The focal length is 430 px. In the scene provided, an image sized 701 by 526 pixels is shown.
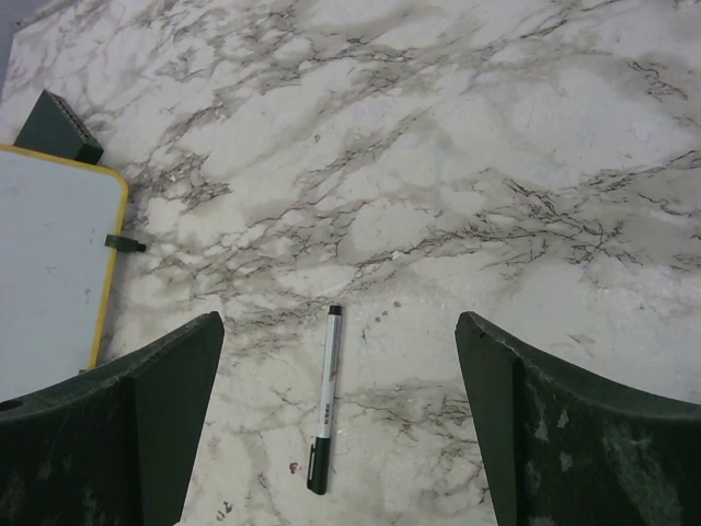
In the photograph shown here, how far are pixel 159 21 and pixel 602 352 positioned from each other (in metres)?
0.591

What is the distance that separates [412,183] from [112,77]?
46.5 cm

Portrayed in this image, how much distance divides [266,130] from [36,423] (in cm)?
38.0

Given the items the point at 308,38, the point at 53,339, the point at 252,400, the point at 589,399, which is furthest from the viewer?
the point at 53,339

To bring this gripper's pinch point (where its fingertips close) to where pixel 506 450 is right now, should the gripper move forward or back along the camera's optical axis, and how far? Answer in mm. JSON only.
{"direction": "back", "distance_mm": 52}

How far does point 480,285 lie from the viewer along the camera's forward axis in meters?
0.293

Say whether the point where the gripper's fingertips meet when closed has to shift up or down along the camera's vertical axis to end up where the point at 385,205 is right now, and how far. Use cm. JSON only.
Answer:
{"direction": "up", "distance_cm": 6.7}

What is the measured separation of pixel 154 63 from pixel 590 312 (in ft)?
1.765

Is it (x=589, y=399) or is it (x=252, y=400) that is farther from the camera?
(x=252, y=400)

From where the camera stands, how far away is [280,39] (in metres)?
0.420

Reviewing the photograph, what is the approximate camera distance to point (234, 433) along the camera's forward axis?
37.1 cm

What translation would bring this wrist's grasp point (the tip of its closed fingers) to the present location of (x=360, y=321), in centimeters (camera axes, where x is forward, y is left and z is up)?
(18.2, -1.1, -2.3)

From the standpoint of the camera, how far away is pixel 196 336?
12.6 cm

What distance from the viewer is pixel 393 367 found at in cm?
31.2

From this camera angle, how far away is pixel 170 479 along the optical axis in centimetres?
10.8

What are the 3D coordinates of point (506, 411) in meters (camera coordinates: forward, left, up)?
(0.097, -0.035, -0.033)

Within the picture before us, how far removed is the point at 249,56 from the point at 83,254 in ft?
0.865

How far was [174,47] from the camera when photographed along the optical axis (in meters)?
0.501

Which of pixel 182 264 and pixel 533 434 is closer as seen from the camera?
pixel 533 434

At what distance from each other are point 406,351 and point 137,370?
23.6 centimetres

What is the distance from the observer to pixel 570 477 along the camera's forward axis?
0.072 metres

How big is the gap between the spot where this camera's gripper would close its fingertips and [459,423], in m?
0.178

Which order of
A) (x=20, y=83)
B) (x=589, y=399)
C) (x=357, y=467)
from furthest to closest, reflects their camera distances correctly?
(x=20, y=83)
(x=357, y=467)
(x=589, y=399)

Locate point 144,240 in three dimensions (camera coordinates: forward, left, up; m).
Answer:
(0.470, 0.231, 0.028)

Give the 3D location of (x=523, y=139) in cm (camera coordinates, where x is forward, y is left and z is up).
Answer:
(29.5, -11.7, 8.7)

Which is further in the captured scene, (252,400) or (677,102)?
(252,400)

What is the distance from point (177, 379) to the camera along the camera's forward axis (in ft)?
0.369
